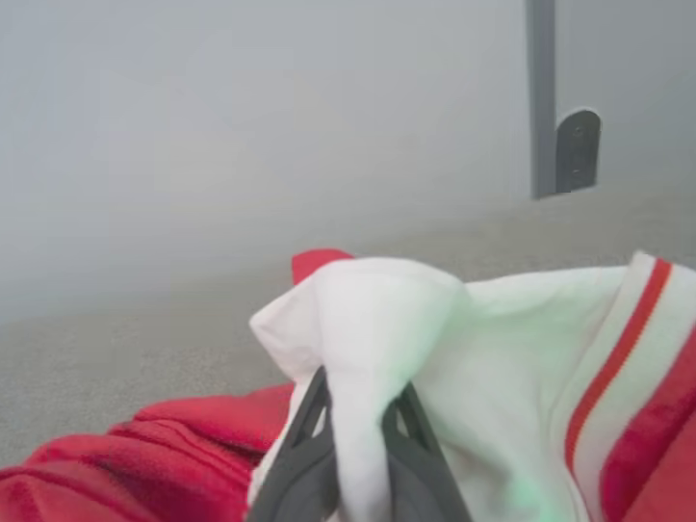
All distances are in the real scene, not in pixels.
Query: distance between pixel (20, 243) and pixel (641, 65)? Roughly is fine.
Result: 621 mm
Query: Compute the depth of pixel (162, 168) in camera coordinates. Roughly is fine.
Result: 439 mm
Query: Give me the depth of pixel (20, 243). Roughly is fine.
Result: 487 mm
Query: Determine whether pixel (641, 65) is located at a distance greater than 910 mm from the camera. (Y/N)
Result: N
